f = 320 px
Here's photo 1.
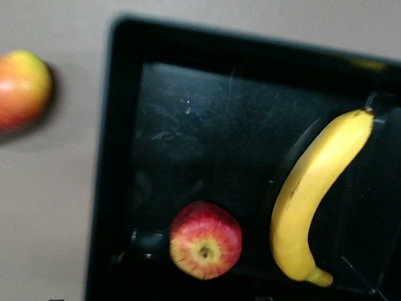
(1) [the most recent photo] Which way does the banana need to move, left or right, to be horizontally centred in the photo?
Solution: left
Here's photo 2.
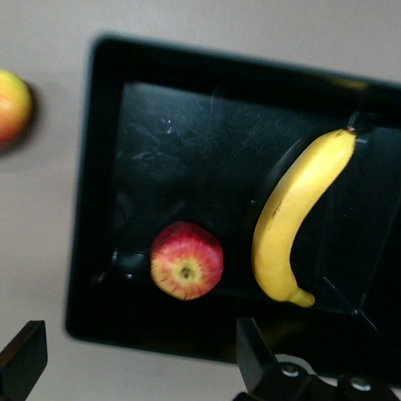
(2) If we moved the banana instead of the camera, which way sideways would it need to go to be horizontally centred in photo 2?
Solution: left
